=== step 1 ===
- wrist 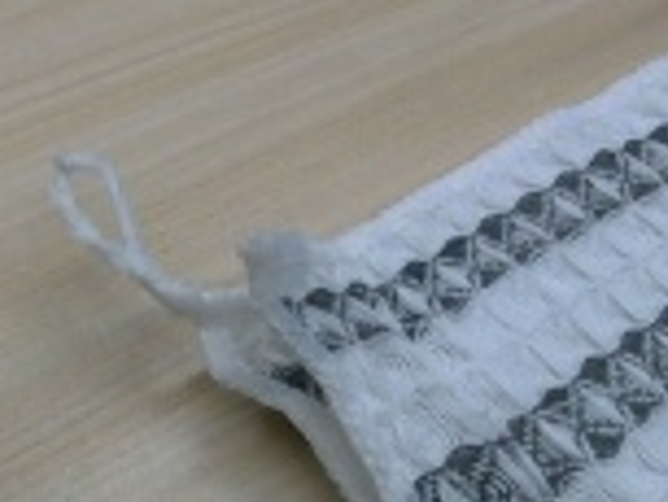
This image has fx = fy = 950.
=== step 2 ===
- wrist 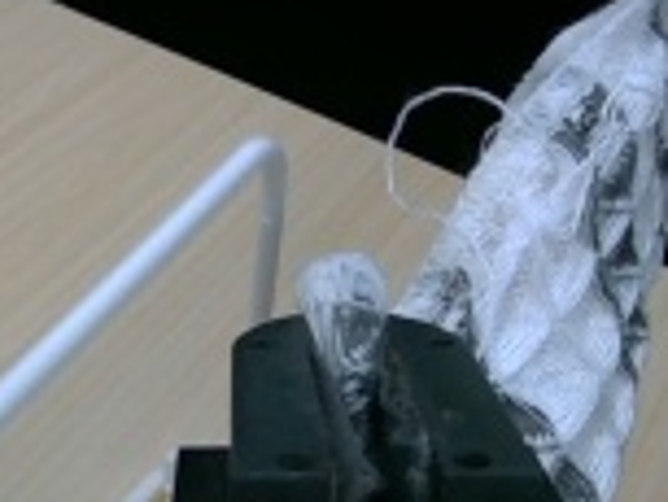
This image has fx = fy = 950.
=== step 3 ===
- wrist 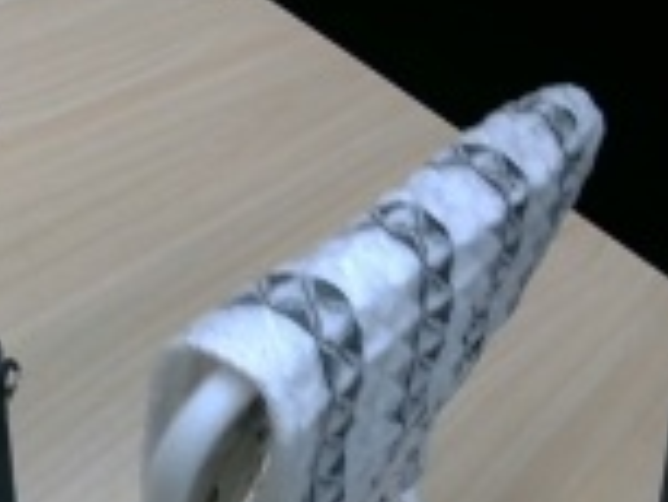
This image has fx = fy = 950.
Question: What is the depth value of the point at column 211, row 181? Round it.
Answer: 49 centimeters.

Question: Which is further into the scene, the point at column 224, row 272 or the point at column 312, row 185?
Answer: The point at column 312, row 185.

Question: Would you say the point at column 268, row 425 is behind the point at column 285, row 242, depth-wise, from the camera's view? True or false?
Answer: False.

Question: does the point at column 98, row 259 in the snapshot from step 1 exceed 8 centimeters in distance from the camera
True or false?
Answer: True.

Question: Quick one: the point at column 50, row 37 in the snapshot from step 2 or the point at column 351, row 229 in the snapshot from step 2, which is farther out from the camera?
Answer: The point at column 50, row 37 in the snapshot from step 2.

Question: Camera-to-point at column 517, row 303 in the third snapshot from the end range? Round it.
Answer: 18 centimeters.

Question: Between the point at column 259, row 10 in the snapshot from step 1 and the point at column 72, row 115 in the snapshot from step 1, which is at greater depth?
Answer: The point at column 259, row 10 in the snapshot from step 1.

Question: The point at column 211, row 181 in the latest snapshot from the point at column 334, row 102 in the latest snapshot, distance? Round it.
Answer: 12 centimeters.

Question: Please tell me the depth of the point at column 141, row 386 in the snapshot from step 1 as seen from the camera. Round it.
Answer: 15 centimeters.

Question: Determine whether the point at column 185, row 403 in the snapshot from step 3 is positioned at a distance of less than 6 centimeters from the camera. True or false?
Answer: False.

